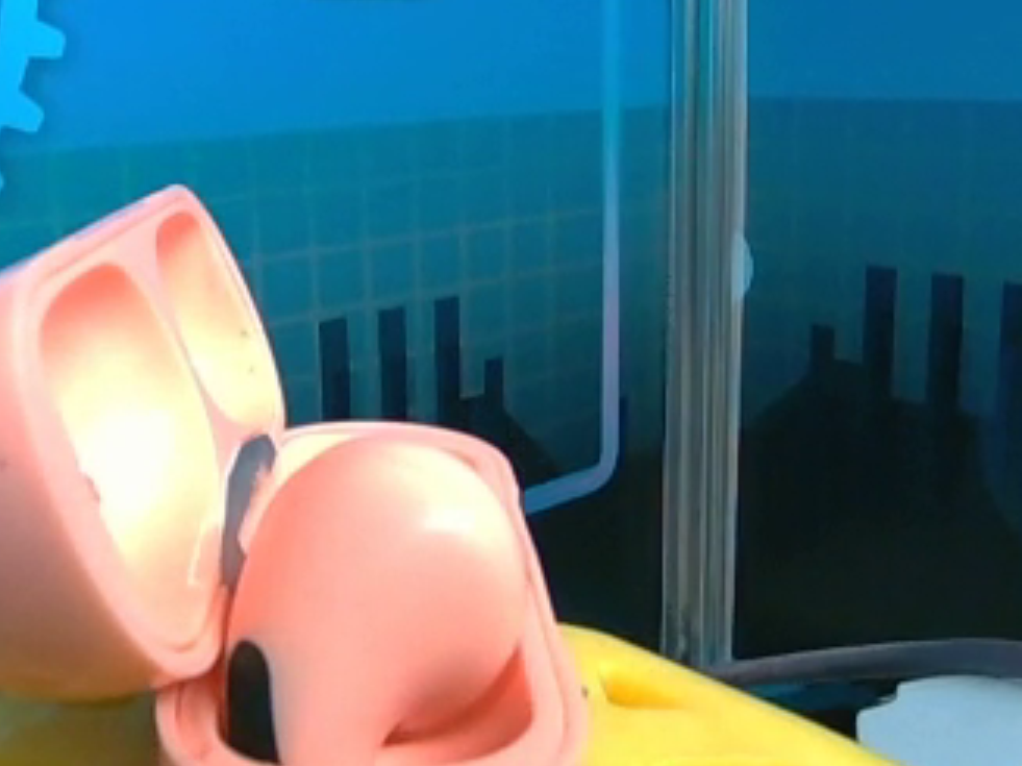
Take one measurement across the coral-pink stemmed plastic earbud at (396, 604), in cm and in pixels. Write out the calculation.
Actual span ≈ 1.7 cm
Edges: (232, 604), (526, 604)
Span in the image = 526 - 232 = 294 px
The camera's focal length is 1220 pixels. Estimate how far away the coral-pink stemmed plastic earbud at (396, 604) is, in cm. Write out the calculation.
Depth = focal length * actual span / span in the image = 1220 * 1.7 / 294 = 7.1 cm
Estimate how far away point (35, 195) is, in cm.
57.5
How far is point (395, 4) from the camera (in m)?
0.69
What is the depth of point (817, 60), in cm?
79.2
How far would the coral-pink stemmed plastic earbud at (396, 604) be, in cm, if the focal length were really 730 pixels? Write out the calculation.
Depth = focal length * actual span / span in the image = 730 * 1.7 / 294 = 4.2 cm
